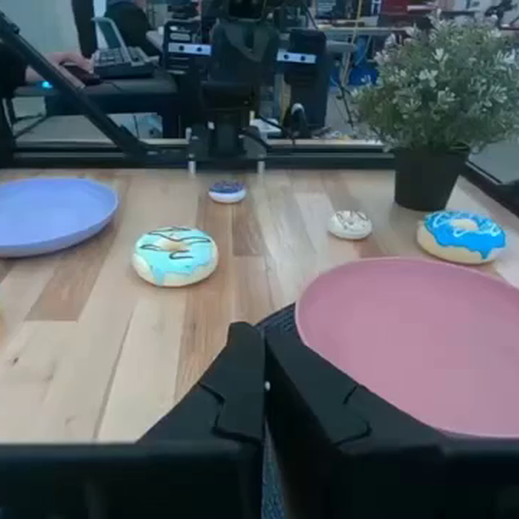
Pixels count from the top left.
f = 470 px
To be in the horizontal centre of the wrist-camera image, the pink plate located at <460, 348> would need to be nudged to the left.
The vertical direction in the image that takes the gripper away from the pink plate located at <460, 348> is up.
